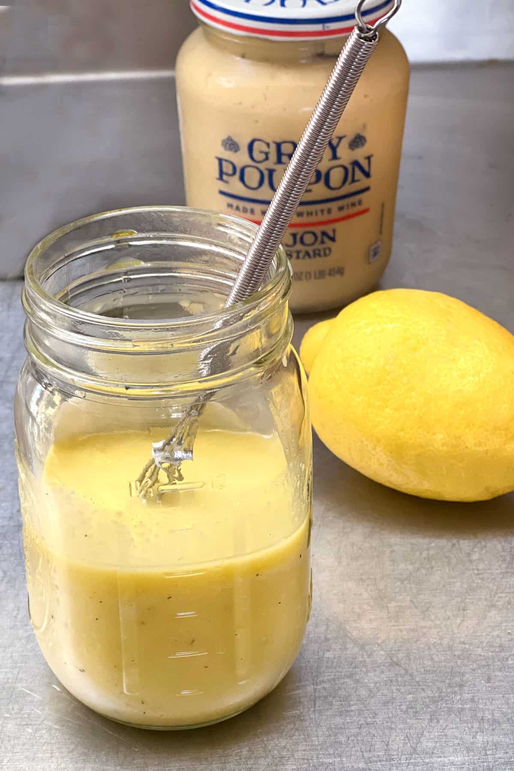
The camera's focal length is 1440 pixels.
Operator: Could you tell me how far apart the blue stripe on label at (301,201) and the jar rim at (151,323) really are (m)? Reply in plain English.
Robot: Straight line: 0.20 meters.
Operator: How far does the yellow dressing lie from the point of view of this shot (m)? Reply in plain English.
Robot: About 0.38 meters from the camera.
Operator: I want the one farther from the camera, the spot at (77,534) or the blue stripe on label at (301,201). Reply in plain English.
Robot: I'd go with the blue stripe on label at (301,201).
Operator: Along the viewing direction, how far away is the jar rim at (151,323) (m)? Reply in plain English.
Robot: Depth: 0.36 meters.
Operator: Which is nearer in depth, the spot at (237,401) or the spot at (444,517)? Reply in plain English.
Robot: The spot at (237,401) is the nearer one.
